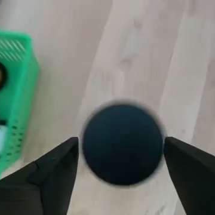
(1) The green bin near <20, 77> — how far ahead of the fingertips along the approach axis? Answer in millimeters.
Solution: 83 mm
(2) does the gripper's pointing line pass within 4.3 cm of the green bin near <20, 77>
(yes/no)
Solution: no
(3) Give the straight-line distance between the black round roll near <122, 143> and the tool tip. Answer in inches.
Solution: 0.5 in
